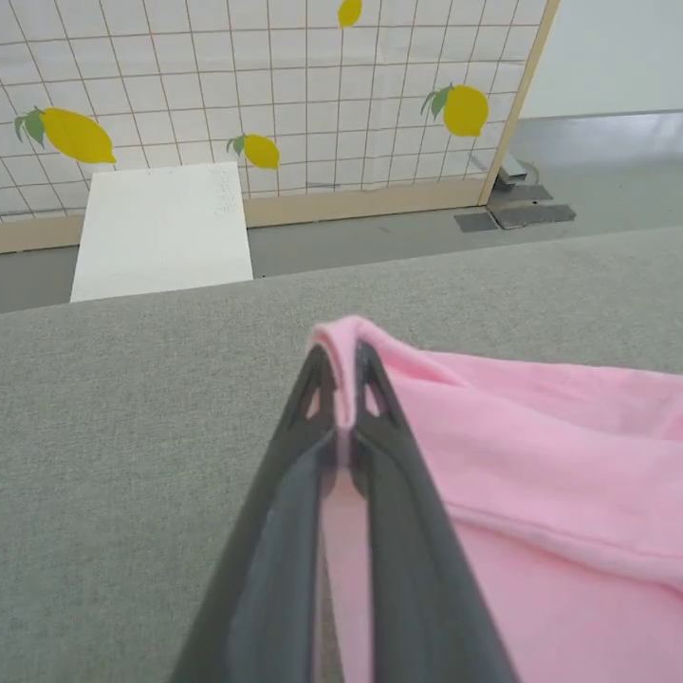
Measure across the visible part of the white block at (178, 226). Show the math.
Real size ≈ 21.8 cm
Endpoints: (82, 237), (243, 219)
Size in the image = sqrt((243 - 82)^2 + (237 - 219)^2) = 162 px
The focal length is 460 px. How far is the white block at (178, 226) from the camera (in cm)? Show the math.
Depth = focal length * real size / size in the image = 460 * 21.8 / 162 = 61.9 cm
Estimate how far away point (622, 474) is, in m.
0.21
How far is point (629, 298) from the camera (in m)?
0.30
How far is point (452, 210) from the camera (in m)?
0.91
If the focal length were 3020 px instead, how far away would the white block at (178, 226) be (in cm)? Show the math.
Depth = focal length * real size / size in the image = 3020 * 21.8 / 162 = 406.4 cm
